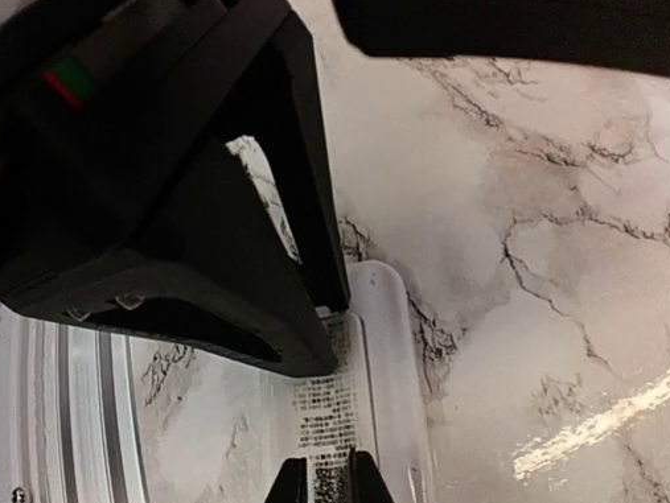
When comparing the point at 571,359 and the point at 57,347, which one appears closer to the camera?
the point at 571,359

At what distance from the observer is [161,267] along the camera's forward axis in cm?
5.5

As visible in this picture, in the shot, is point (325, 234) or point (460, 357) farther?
point (460, 357)

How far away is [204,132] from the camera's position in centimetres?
5.8

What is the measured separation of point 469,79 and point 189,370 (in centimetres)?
17.0

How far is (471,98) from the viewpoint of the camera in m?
0.18

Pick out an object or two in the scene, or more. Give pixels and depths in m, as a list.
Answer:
- metal rail (89, 433): 0.164 m

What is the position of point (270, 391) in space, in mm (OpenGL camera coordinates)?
(-19, -41, -130)

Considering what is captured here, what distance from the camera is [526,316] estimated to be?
136 mm

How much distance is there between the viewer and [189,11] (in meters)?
0.06

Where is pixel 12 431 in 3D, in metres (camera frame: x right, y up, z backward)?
(-0.160, -0.091, -0.176)

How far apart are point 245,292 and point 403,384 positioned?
0.07 meters

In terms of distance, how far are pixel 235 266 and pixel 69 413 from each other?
164 millimetres

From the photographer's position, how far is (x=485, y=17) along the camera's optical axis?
0.04 meters

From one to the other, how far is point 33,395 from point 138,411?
7.2cm

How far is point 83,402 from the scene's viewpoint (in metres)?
0.17

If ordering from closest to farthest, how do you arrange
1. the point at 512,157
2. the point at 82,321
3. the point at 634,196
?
the point at 82,321, the point at 634,196, the point at 512,157

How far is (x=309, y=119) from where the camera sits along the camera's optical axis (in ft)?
0.30
